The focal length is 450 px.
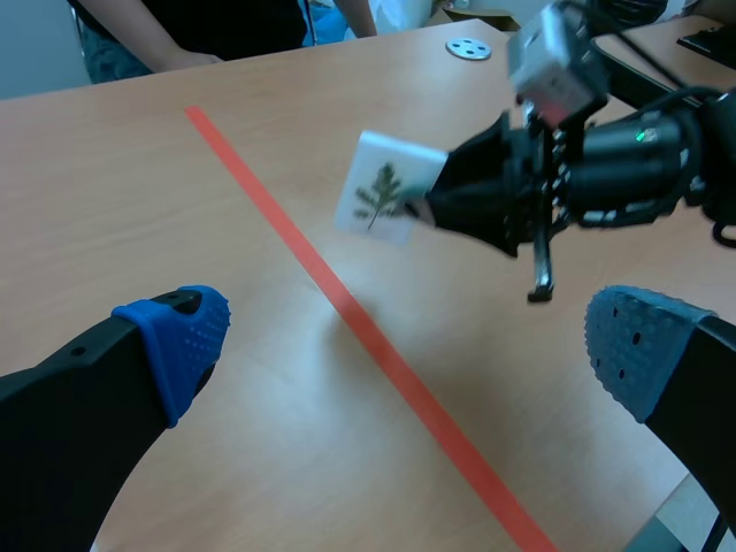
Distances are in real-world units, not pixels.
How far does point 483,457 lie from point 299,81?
1.743ft

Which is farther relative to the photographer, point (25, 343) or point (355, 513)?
point (25, 343)

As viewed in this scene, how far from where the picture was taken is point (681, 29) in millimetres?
944

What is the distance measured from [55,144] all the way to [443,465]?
497mm

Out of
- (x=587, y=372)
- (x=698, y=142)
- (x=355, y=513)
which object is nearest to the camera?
(x=698, y=142)

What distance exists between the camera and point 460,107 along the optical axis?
626 millimetres

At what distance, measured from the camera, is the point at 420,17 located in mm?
2048

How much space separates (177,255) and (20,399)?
0.362 meters

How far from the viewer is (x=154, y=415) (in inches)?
3.42

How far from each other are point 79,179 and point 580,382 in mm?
499

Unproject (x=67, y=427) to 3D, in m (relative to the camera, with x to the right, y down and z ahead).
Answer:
(-0.045, 0.021, 0.066)

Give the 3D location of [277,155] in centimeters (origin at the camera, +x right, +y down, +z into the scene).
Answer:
(-10.5, -14.5, 50.4)

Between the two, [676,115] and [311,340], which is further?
[311,340]

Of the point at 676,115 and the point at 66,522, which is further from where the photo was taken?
the point at 676,115

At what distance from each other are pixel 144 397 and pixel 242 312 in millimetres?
291

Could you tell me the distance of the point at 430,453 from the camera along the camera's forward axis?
0.313 m

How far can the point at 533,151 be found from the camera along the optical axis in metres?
0.253

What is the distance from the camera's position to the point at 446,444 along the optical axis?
31.9 centimetres

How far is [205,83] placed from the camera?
1.910 feet

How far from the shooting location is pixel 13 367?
0.315 meters

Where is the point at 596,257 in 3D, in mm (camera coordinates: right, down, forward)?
(232, -29, 465)

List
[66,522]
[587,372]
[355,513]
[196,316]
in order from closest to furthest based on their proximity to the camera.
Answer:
[66,522] → [196,316] → [355,513] → [587,372]

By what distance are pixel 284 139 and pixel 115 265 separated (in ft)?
0.784
